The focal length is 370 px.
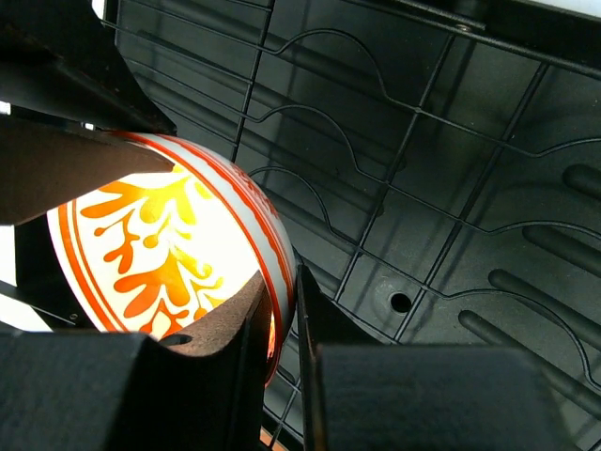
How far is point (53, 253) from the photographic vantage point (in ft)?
1.025

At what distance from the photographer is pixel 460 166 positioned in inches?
7.15

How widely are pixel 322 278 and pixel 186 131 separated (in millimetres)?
144

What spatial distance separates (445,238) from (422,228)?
0.013 meters

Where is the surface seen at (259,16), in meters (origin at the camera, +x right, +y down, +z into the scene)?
(-0.023, -0.124, 0.214)

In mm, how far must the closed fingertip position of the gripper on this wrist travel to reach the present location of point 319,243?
91

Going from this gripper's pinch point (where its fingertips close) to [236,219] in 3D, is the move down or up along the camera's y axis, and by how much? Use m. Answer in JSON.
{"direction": "up", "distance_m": 0.020}

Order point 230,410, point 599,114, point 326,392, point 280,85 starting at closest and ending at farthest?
point 326,392
point 230,410
point 599,114
point 280,85

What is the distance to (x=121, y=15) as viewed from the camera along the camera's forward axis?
0.264m

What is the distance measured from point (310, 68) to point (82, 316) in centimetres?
26.1

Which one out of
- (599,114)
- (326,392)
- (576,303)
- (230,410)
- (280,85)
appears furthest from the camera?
(280,85)

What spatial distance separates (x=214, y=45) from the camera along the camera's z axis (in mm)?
235

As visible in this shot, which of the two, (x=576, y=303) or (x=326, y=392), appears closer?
(x=326, y=392)

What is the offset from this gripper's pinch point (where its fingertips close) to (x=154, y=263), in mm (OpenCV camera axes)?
(-66, 0, 33)

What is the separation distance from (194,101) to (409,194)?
0.160m

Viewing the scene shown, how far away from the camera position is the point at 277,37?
0.213 meters

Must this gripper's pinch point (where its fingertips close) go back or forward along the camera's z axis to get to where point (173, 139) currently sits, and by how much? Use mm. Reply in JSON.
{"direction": "back", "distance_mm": 25}

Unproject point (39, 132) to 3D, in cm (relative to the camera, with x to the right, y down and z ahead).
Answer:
(-5.5, -2.0, 7.7)

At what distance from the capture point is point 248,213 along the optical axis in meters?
0.116

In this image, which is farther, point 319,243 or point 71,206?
point 319,243

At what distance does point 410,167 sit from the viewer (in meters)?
0.195

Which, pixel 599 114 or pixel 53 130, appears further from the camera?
pixel 599 114

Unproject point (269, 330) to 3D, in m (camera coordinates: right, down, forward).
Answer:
(-0.010, 0.036, 0.129)

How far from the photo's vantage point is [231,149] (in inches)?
9.90

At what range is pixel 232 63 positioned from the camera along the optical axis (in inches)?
9.15

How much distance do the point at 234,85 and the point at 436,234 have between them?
0.155m

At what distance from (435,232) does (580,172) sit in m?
0.069
